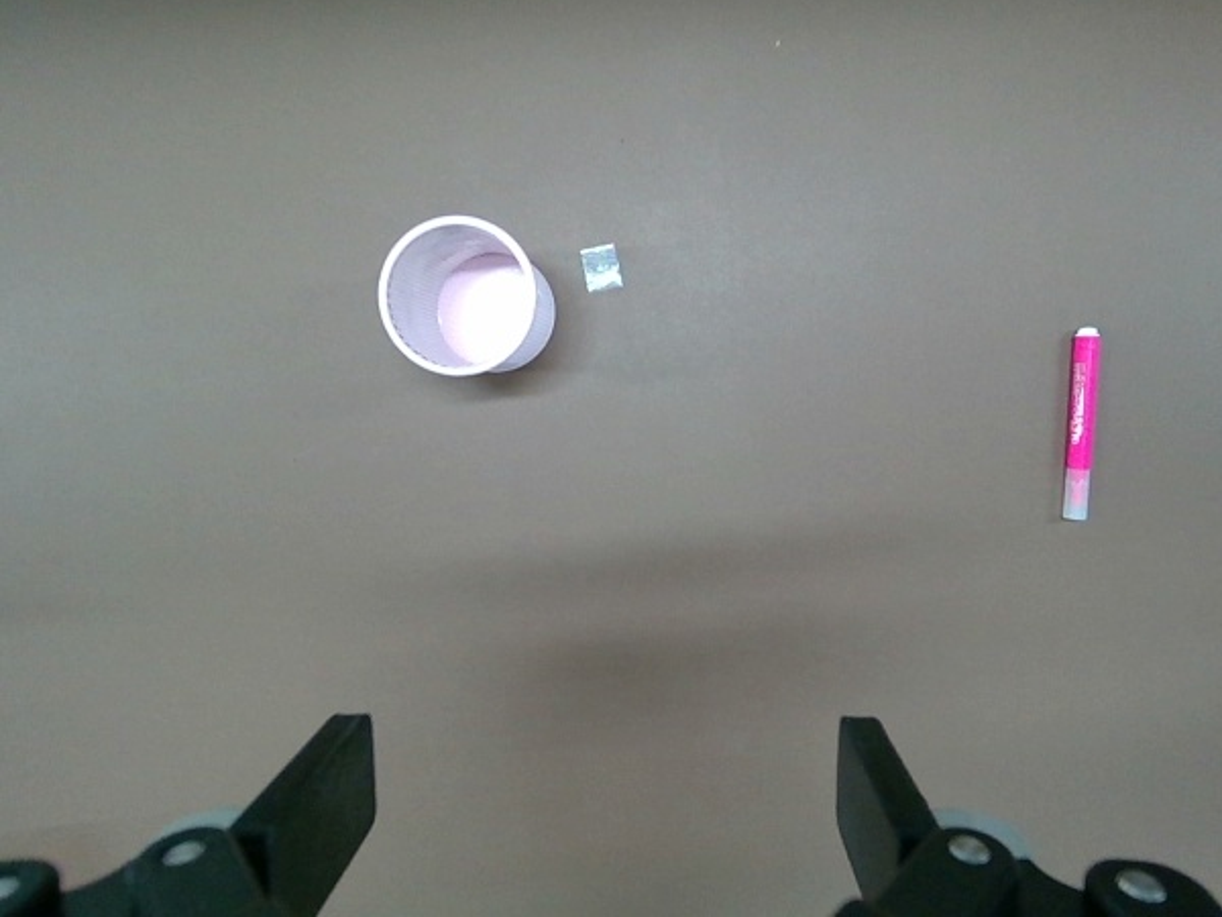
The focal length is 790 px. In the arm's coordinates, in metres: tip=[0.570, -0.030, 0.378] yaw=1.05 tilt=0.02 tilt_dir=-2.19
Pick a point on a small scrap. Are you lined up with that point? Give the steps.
Small scrap: at (599, 270)
Spot straight below the gripper: (653, 478)
Error right in the image ≈ -0.034 m
Error up in the image ≈ 0.143 m
Image right, in the arm's axes = (cos(yaw), sin(yaw)) = (cos(1.05), sin(1.05)) = (0.498, 0.867)
Image up, in the arm's axes = (-sin(yaw), cos(yaw)) = (-0.867, 0.498)
Move = error right × image right + error up × image up = -0.034 × (0.498, 0.867) + 0.143 × (-0.867, 0.498) = (-0.141, 0.042) m
Goal = tip + move = (0.570, -0.030) + (-0.141, 0.042) = (0.429, 0.012) m
Distance to move = √((-0.141)² + 0.042²) = 0.147 m
Lined up (within 0.02 m)? 0.147 ≥ 0.02, so no
